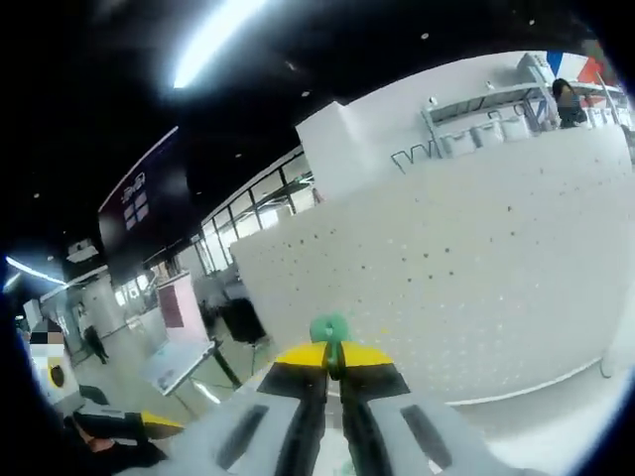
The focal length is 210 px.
Query: Would you say the spot at pixel (x=360, y=159) lies more than 3.3 ft from where the camera is?
Result: yes
Query: Would you say the spot at pixel (x=235, y=96) lies more than 3.9 ft from where the camera is?
Result: yes
Query: Would you say the spot at pixel (x=434, y=240) lies more than 1 ft from where the camera is?
Result: no
Query: Would you say the spot at pixel (x=402, y=283) lies more than 0.6 ft from where the camera is?
Result: yes
Query: Would you say the spot at pixel (x=337, y=106) lies more than 6 ft from where the camera is?
Result: yes
Query: Would you say the spot at pixel (x=449, y=341) lies more than 1.2 ft from where the camera is?
Result: no
